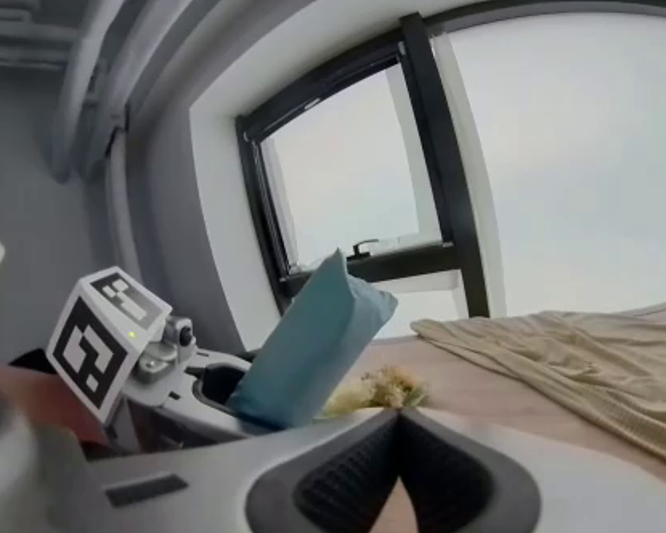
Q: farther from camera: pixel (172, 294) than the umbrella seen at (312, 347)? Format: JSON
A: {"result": true}
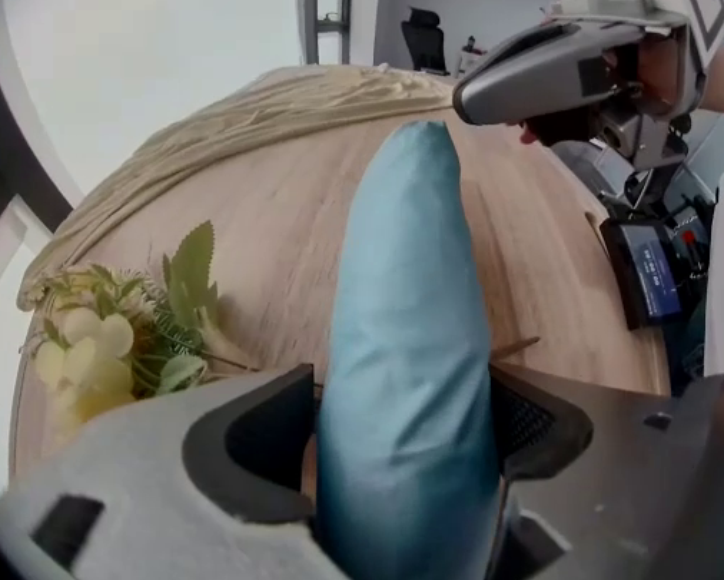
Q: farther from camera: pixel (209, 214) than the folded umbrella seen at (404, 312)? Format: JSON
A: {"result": true}
